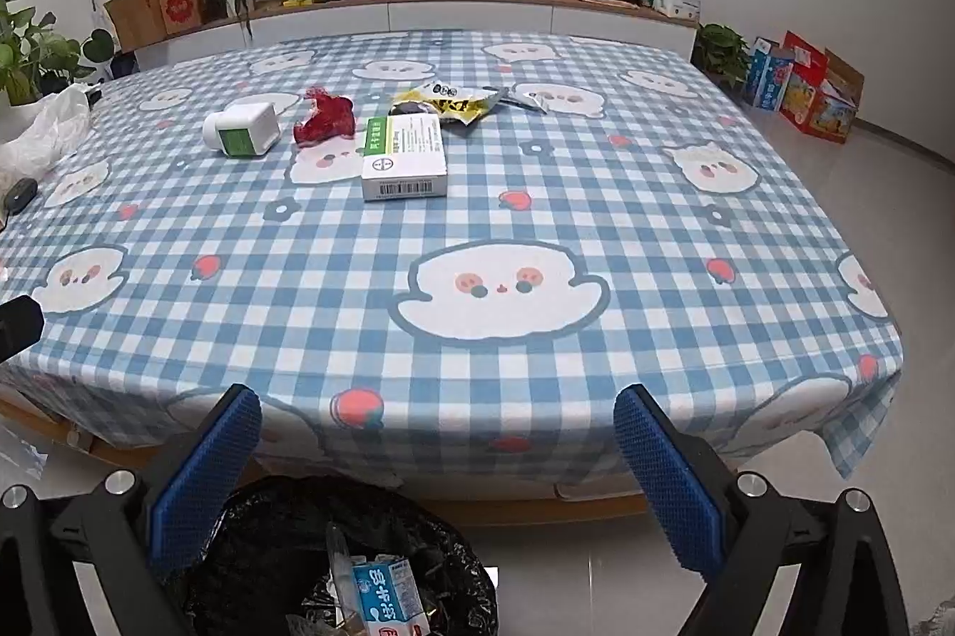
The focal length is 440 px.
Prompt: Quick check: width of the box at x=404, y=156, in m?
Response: 0.06 m

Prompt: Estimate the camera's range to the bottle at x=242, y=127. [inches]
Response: 13 in

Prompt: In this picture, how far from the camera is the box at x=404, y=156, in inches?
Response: 12 in

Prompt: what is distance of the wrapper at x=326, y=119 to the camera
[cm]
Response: 37 cm

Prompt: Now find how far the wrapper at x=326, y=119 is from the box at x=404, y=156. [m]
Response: 0.11 m

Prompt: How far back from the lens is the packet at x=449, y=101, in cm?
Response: 38 cm

